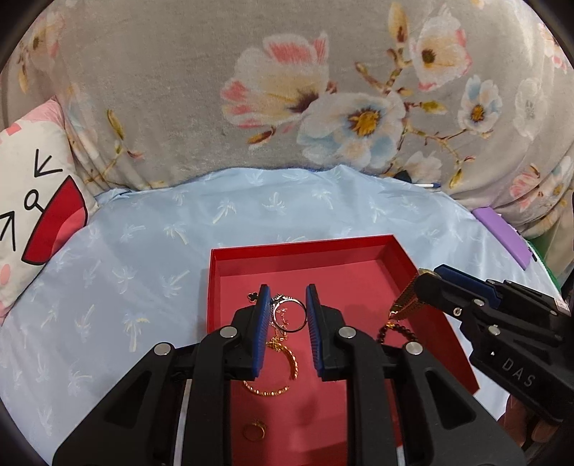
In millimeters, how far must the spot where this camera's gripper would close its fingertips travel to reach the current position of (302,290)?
140

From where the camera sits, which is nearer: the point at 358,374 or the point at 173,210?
the point at 358,374

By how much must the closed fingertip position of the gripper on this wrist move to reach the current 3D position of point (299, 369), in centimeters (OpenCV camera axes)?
(1.2, 10.1, 5.8)

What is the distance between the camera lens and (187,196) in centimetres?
37.1

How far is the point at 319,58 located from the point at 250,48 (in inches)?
4.23

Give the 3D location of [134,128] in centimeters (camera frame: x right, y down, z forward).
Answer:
(-28.2, -19.4, 30.3)

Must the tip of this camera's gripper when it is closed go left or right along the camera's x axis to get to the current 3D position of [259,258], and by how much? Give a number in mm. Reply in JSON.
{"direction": "left", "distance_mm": 32}

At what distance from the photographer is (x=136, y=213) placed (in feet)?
1.078

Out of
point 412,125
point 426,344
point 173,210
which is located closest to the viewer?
point 426,344

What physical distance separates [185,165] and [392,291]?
0.426 metres

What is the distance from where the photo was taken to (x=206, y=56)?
0.242 meters

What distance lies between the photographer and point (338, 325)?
85mm

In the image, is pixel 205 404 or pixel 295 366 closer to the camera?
pixel 205 404

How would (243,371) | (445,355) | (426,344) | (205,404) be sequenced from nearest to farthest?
(205,404)
(243,371)
(445,355)
(426,344)

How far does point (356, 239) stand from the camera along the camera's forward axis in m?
0.275

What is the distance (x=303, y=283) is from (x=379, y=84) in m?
0.355

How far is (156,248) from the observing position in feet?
0.924

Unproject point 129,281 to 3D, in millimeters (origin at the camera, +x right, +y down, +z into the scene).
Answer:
(-213, 65, 238)

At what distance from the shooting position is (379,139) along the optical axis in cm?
40.2

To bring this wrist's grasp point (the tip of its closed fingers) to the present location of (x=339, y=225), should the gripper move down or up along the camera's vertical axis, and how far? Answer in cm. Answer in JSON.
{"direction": "up", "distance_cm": 4.6}

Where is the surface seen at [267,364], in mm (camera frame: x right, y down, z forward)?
(-20, 131, 191)

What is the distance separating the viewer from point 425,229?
356 mm

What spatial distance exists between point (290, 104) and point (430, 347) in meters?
0.417

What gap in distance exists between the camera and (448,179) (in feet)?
1.556

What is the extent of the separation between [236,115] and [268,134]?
0.070 m

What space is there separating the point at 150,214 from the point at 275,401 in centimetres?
33.7

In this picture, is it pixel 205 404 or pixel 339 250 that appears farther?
pixel 339 250
